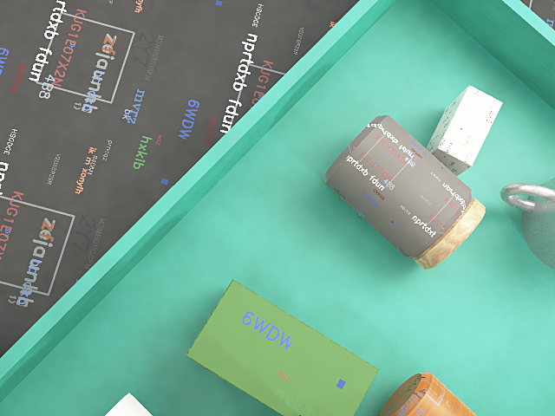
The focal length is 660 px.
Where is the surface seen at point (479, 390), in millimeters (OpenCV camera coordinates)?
(173, 156, 568)

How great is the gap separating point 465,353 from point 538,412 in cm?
7.9

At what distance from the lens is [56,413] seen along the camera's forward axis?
54.1 cm

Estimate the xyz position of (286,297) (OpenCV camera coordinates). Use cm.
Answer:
(0.8, 7.7, 57.1)

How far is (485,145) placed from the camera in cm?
60.9

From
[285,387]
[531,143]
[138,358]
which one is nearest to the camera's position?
[285,387]

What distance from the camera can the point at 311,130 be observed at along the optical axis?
1.967ft

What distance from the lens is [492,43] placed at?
61.2 centimetres

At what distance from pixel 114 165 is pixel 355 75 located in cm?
23.4

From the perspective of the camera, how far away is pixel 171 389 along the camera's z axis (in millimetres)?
551

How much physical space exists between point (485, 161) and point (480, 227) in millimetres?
61

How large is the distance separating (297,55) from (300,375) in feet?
0.96

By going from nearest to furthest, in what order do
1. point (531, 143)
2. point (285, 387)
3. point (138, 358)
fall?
1. point (285, 387)
2. point (138, 358)
3. point (531, 143)

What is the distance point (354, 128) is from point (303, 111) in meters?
0.05

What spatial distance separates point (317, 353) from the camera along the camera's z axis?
487 millimetres

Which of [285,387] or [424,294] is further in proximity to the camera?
[424,294]

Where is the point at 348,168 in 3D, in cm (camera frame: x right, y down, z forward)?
(5.6, -3.1, 52.5)

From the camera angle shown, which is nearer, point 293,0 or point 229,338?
point 229,338

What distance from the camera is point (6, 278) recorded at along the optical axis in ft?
1.84

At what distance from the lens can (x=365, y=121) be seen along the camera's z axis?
1.984 ft

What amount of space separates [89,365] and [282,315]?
17.7 centimetres

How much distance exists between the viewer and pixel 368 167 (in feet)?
1.71
